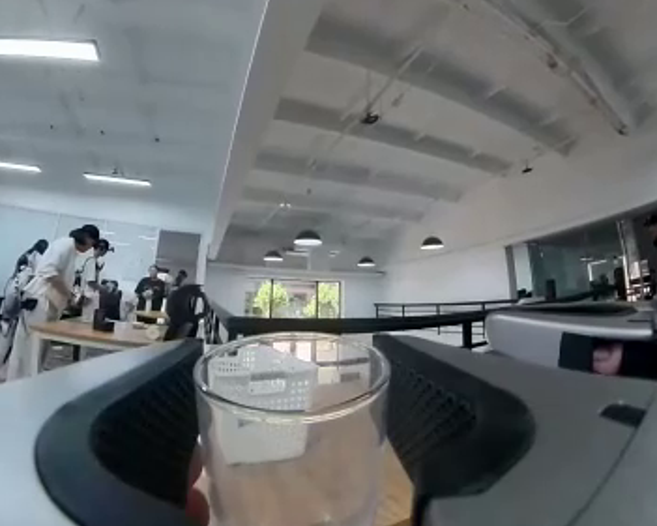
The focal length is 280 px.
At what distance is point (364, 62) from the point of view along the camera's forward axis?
266.4 cm

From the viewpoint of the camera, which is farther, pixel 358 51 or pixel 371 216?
pixel 371 216

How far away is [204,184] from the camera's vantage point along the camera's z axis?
5.77 metres

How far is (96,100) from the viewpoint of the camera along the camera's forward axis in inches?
113.64

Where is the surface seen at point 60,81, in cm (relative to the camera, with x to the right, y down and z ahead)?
(-371.8, -238.4, 233.8)

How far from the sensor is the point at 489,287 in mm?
6762

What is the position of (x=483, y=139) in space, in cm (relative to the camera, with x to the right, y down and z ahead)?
(302.6, -220.5, 478.2)

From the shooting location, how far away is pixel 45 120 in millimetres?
3054

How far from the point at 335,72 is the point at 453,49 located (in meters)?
1.47

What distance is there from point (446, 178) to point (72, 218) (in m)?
8.43

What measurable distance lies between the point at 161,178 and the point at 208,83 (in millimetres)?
3174

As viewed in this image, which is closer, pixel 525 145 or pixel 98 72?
pixel 98 72

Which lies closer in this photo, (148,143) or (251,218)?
(148,143)

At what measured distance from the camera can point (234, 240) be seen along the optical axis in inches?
268.55

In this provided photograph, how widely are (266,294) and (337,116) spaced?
4.57 metres

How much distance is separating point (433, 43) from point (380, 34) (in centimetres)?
64.3

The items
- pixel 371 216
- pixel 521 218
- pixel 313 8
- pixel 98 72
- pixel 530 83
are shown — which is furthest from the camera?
pixel 371 216

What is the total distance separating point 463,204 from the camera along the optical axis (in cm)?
720.6

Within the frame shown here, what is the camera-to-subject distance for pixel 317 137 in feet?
15.07

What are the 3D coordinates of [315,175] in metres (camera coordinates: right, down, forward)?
(-0.249, -1.812, 5.641)

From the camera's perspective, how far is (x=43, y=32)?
1.53 meters

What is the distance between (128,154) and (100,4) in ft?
11.70

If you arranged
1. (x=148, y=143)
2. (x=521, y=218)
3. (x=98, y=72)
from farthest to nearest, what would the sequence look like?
(x=521, y=218) → (x=148, y=143) → (x=98, y=72)
